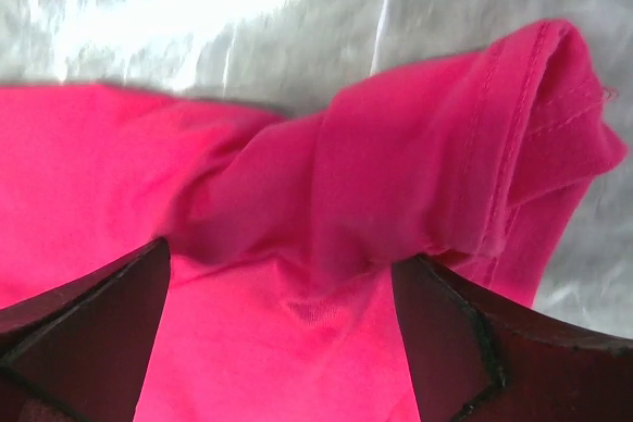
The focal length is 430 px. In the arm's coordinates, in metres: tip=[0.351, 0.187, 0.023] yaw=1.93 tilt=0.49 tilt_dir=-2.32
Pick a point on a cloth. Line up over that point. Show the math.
Cloth: at (462, 159)
Going straight down, the gripper lands at: (278, 250)
Offset right in the image ≈ 0.054 m
Offset up in the image ≈ 0.041 m
Image right, in the arm's axes = (cos(yaw), sin(yaw)) = (cos(1.93), sin(1.93)) = (-0.352, 0.936)
Image up, in the arm's axes = (-sin(yaw), cos(yaw)) = (-0.936, -0.352)
Move = offset right × image right + offset up × image up = 0.054 × (-0.352, 0.936) + 0.041 × (-0.936, -0.352) = (-0.057, 0.036) m
New position = tip + move = (0.351, 0.187) + (-0.057, 0.036) = (0.294, 0.223) m
Length of the move = √((-0.057)² + 0.036²) = 0.067 m
Lined up to begin with (within 0.02 m)? 0.067 ≥ 0.02, so no
